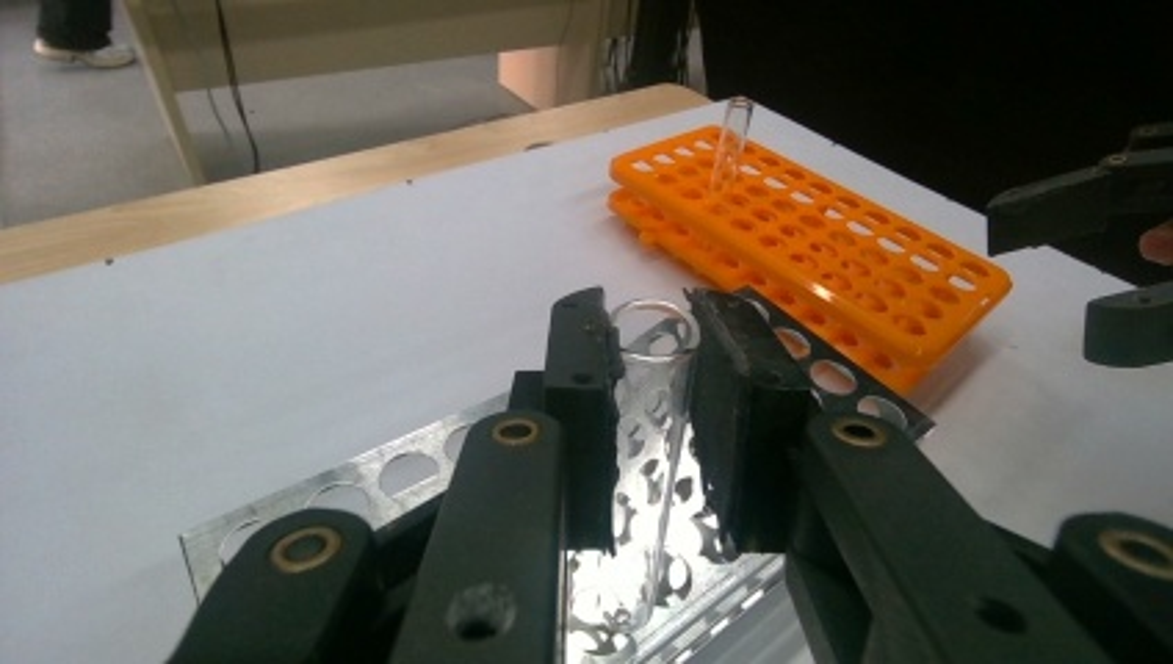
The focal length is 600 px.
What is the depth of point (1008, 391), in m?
0.357
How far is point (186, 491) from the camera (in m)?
0.260
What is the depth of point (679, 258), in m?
0.422
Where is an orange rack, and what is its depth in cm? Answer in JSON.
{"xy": [889, 291], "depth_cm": 34.5}
